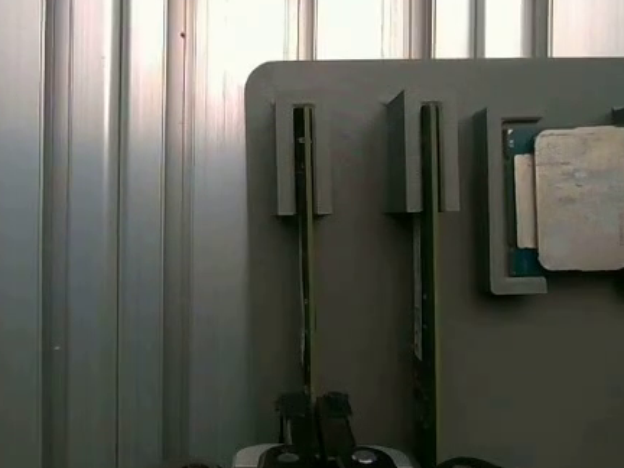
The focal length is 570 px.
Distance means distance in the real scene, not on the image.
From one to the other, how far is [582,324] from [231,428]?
119 mm

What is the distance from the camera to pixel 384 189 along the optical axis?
0.182m

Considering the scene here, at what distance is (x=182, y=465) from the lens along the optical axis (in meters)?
0.101

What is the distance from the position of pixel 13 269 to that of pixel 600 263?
0.606 feet

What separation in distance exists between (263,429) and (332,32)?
0.433 ft

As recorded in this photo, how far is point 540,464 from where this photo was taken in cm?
19.0

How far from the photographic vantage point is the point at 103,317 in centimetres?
18.5

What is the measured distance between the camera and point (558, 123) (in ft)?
0.607

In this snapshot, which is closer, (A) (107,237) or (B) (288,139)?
(B) (288,139)

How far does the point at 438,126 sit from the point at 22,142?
0.132 m

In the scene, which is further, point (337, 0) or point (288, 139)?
point (337, 0)

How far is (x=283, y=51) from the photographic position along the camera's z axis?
187 mm

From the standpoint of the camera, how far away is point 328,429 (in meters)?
0.125

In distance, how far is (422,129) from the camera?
162 millimetres

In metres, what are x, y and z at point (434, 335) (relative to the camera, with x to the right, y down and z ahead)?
(0.034, 0.028, 0.160)

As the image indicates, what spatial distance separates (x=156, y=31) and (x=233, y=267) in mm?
83

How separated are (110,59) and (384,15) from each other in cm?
9.3

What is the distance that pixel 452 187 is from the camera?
0.162 metres

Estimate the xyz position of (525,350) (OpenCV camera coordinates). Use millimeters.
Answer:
(68, 37, 187)

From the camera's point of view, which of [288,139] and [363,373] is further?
[363,373]

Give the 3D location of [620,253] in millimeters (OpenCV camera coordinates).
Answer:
(93, 6, 177)
